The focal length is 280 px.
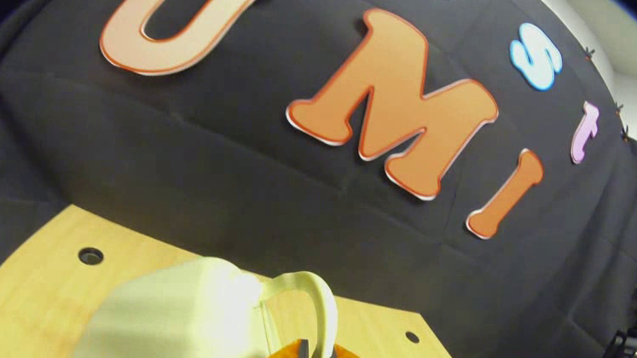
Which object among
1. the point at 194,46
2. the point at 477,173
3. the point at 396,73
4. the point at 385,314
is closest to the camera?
the point at 194,46

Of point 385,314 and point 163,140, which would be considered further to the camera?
point 385,314

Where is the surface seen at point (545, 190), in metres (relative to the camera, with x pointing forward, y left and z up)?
(0.675, -0.744, 0.001)

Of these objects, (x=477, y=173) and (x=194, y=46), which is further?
(x=477, y=173)

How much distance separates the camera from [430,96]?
20.05 inches

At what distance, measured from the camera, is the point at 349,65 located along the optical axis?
463mm

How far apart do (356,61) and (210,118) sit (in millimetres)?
288

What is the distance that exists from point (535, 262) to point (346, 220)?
878 mm

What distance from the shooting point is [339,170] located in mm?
550

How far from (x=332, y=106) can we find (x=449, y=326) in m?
1.02

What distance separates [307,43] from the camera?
1.429 feet

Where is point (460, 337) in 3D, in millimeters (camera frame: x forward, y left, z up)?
(852, -612, -729)

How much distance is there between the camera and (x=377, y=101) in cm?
49.9

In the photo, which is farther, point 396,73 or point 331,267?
point 331,267

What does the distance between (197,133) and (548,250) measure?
1258 mm

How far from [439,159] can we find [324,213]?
0.29m

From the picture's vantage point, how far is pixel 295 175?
53.8cm

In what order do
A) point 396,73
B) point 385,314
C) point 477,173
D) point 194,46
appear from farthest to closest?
point 385,314 → point 477,173 → point 396,73 → point 194,46

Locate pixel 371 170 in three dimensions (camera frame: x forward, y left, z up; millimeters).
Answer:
(560, -109, 23)

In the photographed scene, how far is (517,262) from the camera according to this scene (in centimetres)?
77.9

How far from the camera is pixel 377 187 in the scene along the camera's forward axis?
0.58 m

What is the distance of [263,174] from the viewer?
526mm

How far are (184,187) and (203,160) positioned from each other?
0.08m
